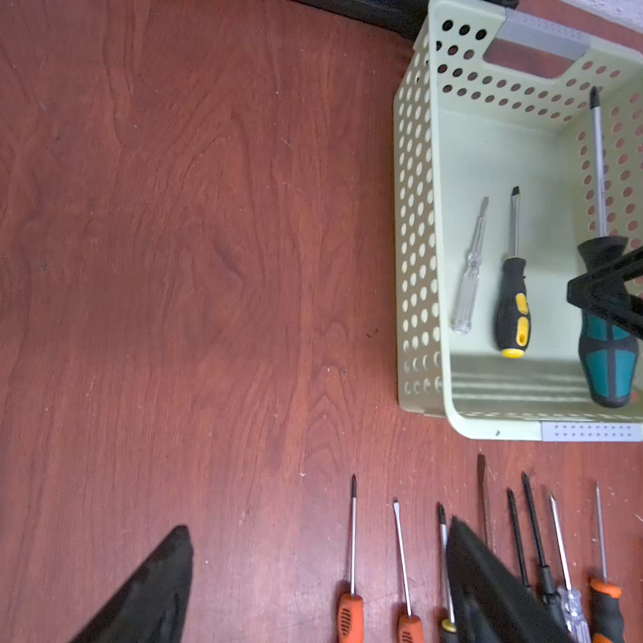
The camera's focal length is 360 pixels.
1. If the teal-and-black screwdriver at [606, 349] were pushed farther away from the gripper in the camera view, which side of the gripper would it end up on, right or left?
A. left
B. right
B
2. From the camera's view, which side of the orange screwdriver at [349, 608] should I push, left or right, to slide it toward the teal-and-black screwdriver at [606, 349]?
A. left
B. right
A
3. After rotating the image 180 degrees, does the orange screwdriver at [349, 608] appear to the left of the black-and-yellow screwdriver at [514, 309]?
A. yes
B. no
B
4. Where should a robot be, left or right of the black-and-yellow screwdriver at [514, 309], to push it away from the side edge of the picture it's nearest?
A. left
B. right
B
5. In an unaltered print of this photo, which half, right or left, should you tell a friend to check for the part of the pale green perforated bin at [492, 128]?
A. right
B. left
A
